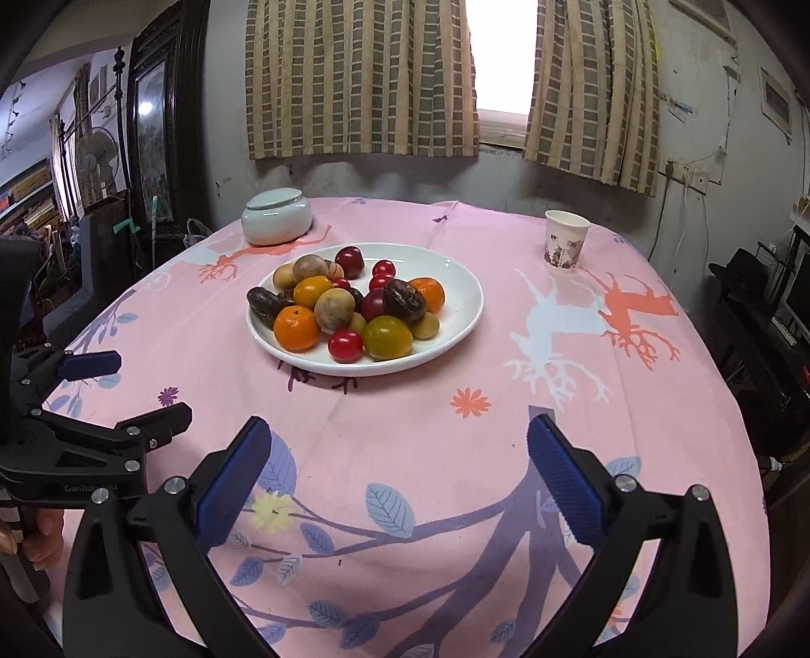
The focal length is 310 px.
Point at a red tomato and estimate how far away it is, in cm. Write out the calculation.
Position in the image: (344, 345)
Edge pixels: (327, 345), (363, 345)
Size in pixels = 363 - 327 = 36 px
True size ≈ 3.1 cm
Distance = focal length · true size / size in pixels = 310 · 3.1 / 36 = 26.7 cm
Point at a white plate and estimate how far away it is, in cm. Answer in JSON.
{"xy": [462, 309], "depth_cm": 33.5}
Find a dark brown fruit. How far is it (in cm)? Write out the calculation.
Position in the image: (406, 302)
Edge pixels: (386, 284), (419, 318)
Size in pixels = √((419 - 386)² + (318 - 284)²) = 47 px
True size ≈ 4.2 cm
Distance = focal length · true size / size in pixels = 310 · 4.2 / 47 = 27.7 cm
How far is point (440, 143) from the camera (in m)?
0.849
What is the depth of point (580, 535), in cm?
6.2
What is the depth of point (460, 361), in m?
0.289
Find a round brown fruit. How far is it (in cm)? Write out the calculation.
Position in the image: (335, 304)
Edge pixels: (315, 317), (354, 301)
Size in pixels = √((354 - 315)² + (317 - 301)²) = 42 px
True size ≈ 3.7 cm
Distance = focal length · true size / size in pixels = 310 · 3.7 / 42 = 27.3 cm
